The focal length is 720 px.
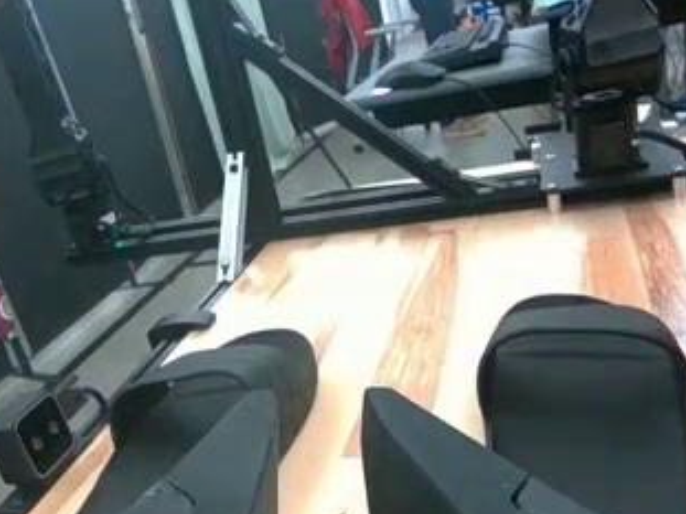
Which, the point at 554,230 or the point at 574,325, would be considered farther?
the point at 554,230

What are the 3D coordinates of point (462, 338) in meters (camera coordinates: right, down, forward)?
(0.082, 0.058, 0.518)

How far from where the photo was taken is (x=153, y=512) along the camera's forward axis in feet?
0.21

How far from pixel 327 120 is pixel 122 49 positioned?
290.0 centimetres

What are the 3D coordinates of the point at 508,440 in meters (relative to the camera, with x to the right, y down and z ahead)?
(0.079, 0.089, 0.357)

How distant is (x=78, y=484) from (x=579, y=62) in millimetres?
556

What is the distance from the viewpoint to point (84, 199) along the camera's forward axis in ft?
2.86

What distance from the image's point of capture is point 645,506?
0.30 meters

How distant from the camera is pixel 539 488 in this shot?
2.91 inches

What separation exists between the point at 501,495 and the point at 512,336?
333mm

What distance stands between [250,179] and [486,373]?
17.95 inches

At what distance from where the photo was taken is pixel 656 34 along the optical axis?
664 mm

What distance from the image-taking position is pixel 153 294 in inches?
133.78

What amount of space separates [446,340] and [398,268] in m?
0.15

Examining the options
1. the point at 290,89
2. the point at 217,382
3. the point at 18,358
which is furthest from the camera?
the point at 18,358

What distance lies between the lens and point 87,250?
929mm

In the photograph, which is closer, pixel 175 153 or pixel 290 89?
pixel 290 89

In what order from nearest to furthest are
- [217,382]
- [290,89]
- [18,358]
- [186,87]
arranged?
[217,382]
[290,89]
[18,358]
[186,87]

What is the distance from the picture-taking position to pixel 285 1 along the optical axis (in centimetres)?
420.4

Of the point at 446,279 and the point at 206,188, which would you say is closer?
the point at 446,279

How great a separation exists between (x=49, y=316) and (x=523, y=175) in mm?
2465

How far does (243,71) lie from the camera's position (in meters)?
0.74

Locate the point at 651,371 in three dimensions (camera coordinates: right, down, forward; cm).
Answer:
(14.7, 5.6, 36.2)
